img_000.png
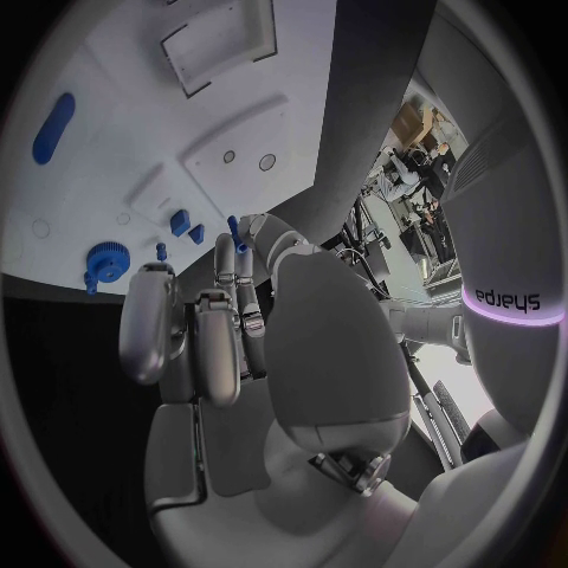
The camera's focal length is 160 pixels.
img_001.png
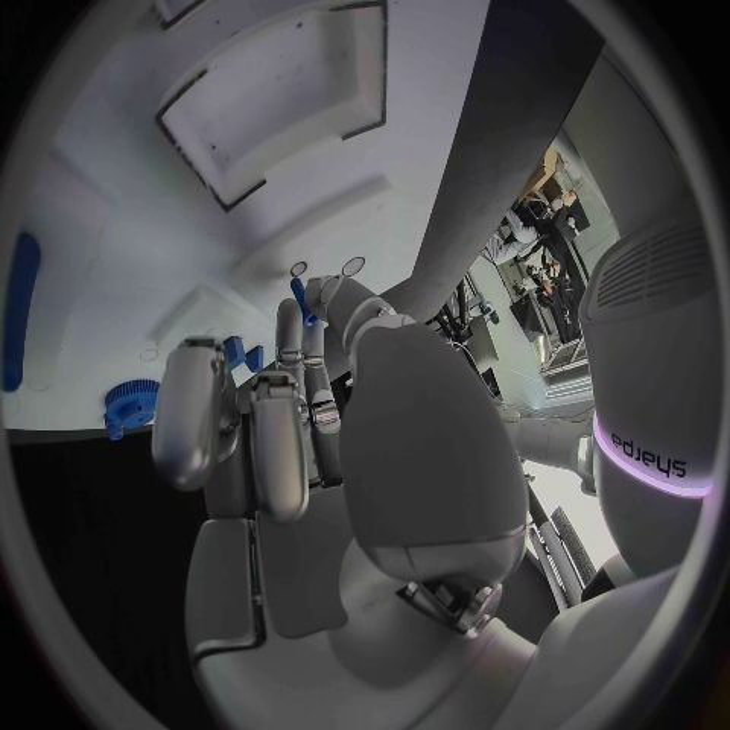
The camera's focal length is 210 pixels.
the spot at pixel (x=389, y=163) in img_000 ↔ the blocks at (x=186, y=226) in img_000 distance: 3141 mm
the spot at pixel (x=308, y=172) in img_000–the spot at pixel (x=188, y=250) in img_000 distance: 221 mm
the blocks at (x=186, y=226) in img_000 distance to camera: 161 mm
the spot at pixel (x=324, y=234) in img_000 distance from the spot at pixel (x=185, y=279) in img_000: 510 mm
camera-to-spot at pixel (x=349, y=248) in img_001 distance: 141 mm
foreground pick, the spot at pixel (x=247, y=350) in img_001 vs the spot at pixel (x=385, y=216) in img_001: the spot at pixel (x=385, y=216) in img_001
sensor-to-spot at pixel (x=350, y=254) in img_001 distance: 148 mm
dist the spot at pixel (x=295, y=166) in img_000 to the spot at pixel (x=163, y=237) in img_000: 199 mm
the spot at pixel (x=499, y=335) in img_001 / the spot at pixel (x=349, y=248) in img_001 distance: 3686 mm
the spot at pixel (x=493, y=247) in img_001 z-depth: 2124 mm
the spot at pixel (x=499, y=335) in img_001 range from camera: 2963 mm
